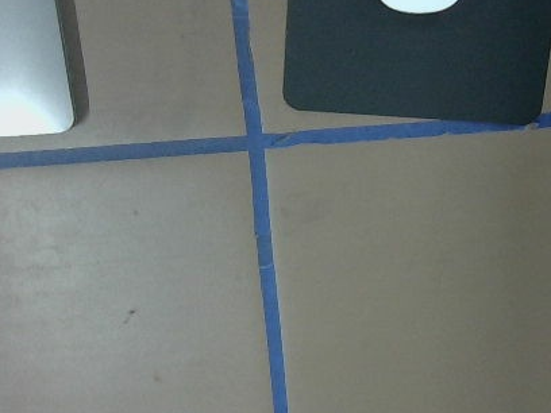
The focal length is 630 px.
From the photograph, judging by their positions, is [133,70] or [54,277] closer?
[133,70]

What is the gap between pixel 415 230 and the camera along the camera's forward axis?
40.8 cm

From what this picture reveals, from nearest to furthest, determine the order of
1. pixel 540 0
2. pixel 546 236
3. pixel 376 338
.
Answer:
pixel 540 0
pixel 546 236
pixel 376 338

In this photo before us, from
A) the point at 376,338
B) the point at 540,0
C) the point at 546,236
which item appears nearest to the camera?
the point at 540,0

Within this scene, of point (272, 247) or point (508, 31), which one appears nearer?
point (508, 31)

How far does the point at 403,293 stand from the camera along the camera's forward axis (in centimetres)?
42.0

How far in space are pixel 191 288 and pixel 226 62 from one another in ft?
0.493

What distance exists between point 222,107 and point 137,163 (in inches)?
2.56

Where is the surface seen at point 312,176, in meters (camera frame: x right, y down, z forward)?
(0.024, -0.019, 0.401)

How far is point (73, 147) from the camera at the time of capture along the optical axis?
403 mm

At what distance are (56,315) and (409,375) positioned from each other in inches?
9.67

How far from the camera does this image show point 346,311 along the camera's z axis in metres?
0.426

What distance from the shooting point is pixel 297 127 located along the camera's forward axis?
0.393 meters

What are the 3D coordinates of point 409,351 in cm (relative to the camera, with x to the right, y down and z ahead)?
(9.4, 10.2, 43.2)

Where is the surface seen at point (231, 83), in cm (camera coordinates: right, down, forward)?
(-2.7, -7.6, 38.7)

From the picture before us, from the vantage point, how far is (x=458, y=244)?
1.343 feet

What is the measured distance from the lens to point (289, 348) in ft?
1.429

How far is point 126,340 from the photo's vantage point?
43.9cm

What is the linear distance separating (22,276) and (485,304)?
310 millimetres

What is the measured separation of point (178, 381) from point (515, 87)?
30.0cm

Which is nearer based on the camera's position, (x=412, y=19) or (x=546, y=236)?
(x=412, y=19)

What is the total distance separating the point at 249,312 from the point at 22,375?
6.41 inches

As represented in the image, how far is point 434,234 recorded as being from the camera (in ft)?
1.338
